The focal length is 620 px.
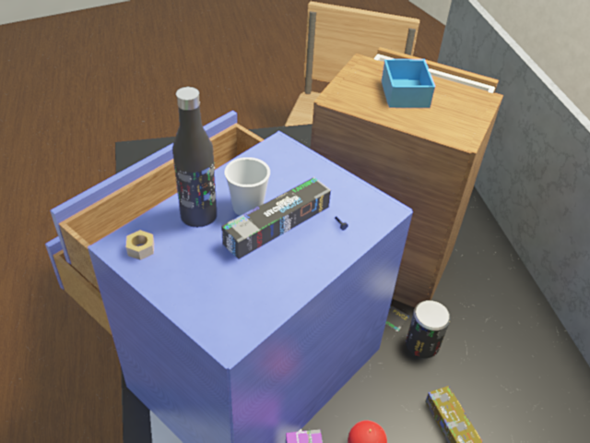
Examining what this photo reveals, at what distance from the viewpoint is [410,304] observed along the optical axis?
1.41 m

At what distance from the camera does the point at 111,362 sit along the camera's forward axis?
2.16m

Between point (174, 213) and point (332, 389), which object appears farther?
point (332, 389)

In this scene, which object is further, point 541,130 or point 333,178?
point 541,130

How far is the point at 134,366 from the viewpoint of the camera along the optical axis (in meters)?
1.12

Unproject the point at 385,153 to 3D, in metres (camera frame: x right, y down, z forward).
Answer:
(0.173, -0.129, 1.169)

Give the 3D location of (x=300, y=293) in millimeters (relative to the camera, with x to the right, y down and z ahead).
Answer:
(9, 106, 901)

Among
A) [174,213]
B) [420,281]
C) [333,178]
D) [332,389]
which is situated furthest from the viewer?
[420,281]

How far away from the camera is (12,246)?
8.284 ft

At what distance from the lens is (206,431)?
101.2 centimetres

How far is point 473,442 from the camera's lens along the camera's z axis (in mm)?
1141

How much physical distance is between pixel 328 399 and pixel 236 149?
0.54 metres

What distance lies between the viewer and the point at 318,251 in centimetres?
96.3

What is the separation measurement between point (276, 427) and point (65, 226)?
0.49 m

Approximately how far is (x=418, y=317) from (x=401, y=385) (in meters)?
0.14

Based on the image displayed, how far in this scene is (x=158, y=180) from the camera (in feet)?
3.75

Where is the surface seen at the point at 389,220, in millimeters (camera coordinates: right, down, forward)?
(157, -2, 1020)

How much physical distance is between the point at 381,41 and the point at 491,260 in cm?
115.1

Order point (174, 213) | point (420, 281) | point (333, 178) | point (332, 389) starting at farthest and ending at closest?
point (420, 281), point (332, 389), point (333, 178), point (174, 213)

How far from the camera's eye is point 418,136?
111.2 centimetres

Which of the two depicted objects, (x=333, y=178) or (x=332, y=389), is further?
(x=332, y=389)

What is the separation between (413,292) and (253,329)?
614 mm

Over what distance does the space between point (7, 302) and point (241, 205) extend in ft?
5.57
